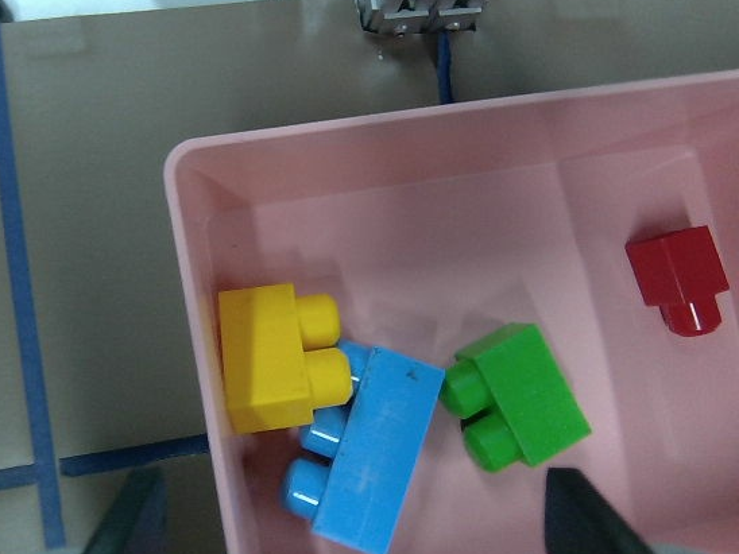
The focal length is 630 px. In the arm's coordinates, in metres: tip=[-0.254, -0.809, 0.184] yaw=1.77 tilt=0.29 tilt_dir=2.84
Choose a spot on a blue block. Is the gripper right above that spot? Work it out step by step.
Blue block: at (353, 495)
Going straight down, the gripper lands at: (302, 415)
Error right in the image ≈ 0.026 m
Error up in the image ≈ -0.040 m
Image right, in the arm's axes = (cos(yaw), sin(yaw)) = (cos(1.77), sin(1.77)) = (-0.198, 0.980)
Image up, in the arm's axes = (-sin(yaw), cos(yaw)) = (-0.980, -0.198)
Move = error right × image right + error up × image up = 0.026 × (-0.198, 0.980) + (-0.040) × (-0.980, -0.198) = (0.034, 0.033) m
New position = tip + move = (-0.254, -0.809) + (0.034, 0.033) = (-0.220, -0.776) m
Distance to move = √(0.034² + 0.033²) = 0.047 m
Lined up (within 0.02 m)? 0.047 ≥ 0.02, so no
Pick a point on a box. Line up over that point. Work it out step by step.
Box: at (449, 223)
Going straight down, the gripper lands at: (302, 415)
Error right in the image ≈ 0.091 m
Error up in the image ≈ 0.098 m
Image right, in the arm's axes = (cos(yaw), sin(yaw)) = (cos(1.77), sin(1.77)) = (-0.198, 0.980)
Image up, in the arm's axes = (-sin(yaw), cos(yaw)) = (-0.980, -0.198)
Move = error right × image right + error up × image up = 0.091 × (-0.198, 0.980) + 0.098 × (-0.980, -0.198) = (-0.114, 0.070) m
New position = tip + move = (-0.254, -0.809) + (-0.114, 0.070) = (-0.368, -0.739) m
Distance to move = √((-0.114)² + 0.070²) = 0.134 m
Lined up before the move (within 0.02 m)? 0.134 ≥ 0.02, so no
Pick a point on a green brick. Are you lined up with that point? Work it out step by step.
Green brick: at (506, 384)
Going straight down, the gripper lands at: (302, 415)
Error right in the image ≈ 0.104 m
Error up in the image ≈ 0.010 m
Image right, in the arm's axes = (cos(yaw), sin(yaw)) = (cos(1.77), sin(1.77)) = (-0.198, 0.980)
Image up, in the arm's axes = (-sin(yaw), cos(yaw)) = (-0.980, -0.198)
Move = error right × image right + error up × image up = 0.104 × (-0.198, 0.980) + 0.010 × (-0.980, -0.198) = (-0.030, 0.100) m
New position = tip + move = (-0.254, -0.809) + (-0.030, 0.100) = (-0.284, -0.709) m
Distance to move = √((-0.030)² + 0.100²) = 0.104 m
Lined up (within 0.02 m)? 0.104 ≥ 0.02, so no
